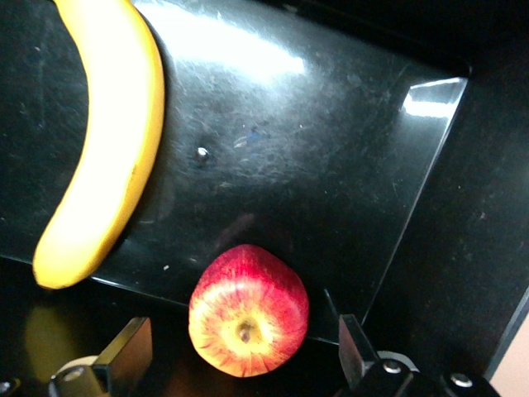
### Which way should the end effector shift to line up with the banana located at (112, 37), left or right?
left

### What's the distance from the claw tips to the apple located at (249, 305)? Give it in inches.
about 0.5 inches

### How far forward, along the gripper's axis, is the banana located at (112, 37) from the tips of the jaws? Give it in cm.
about 1.3 centimeters

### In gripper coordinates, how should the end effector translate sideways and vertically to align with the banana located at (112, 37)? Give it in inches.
2.7 inches to the left / 5.8 inches up

